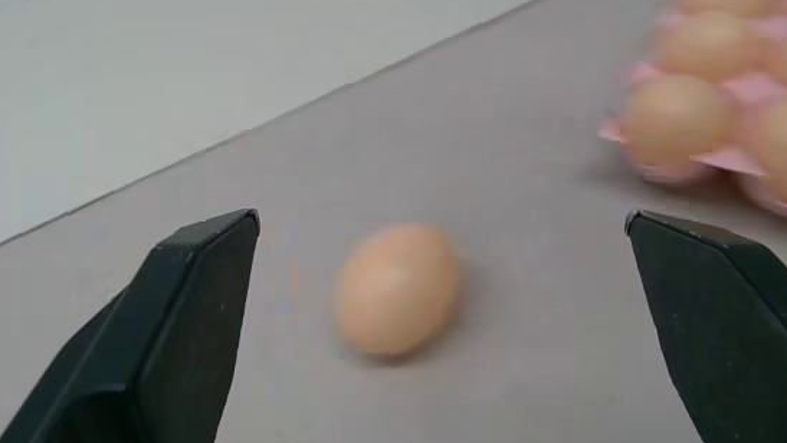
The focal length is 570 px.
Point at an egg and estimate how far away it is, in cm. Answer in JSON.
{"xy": [397, 289], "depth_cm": 17.9}
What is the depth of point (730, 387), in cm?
7.3
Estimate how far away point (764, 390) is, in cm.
6.7
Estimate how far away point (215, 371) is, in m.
0.079
